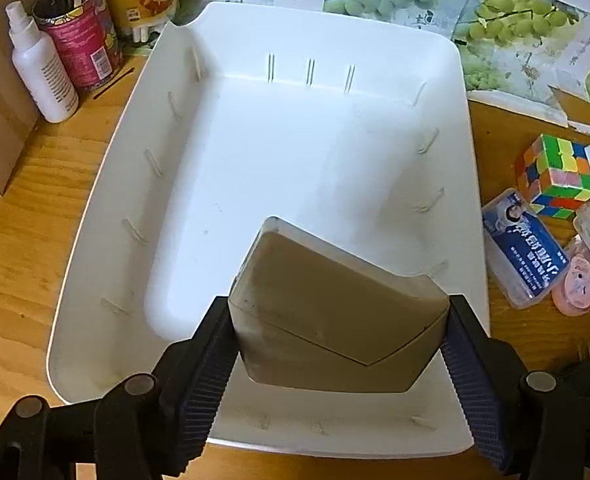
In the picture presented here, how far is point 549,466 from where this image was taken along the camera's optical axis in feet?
0.167

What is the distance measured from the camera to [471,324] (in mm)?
96

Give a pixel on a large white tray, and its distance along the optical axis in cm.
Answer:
[270, 130], 34.5 cm

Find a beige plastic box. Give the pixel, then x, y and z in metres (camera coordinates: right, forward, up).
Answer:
(336,320), at (0.010, 0.102, -0.021)

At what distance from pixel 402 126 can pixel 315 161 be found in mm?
93

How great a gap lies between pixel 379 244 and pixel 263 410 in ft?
0.503

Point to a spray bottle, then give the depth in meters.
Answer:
(38,64), 0.272 meters

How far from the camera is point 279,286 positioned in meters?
0.100

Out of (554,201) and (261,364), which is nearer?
(261,364)

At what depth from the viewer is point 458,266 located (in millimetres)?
248

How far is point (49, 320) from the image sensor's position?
0.275 m

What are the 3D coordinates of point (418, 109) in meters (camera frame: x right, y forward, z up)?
(0.117, 0.356, 0.124)

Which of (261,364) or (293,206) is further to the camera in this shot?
(293,206)

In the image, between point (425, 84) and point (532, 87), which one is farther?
point (532, 87)

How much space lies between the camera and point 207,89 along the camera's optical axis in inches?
14.16

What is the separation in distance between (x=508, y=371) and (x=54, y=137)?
0.406 m

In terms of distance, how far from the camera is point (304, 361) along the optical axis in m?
0.107

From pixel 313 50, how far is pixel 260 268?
0.935 ft

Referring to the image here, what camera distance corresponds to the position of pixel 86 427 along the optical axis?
0.240 ft

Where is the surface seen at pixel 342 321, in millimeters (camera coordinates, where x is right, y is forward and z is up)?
(12, 103, -21)
